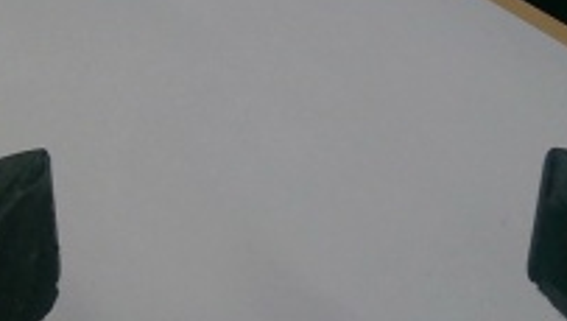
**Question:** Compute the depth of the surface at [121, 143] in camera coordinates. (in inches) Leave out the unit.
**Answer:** 8.6

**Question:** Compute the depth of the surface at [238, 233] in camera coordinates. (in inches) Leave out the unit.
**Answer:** 8.2

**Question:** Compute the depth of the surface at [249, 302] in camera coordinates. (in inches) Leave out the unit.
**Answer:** 7.4

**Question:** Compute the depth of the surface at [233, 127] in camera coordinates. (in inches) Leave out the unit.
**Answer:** 9.7

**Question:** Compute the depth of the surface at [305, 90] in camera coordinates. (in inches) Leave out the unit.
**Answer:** 11.1

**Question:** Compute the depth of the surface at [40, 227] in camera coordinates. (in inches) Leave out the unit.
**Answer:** 3.4

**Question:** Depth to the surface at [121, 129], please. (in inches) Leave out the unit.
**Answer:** 8.8

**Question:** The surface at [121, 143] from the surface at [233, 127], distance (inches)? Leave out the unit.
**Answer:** 1.9

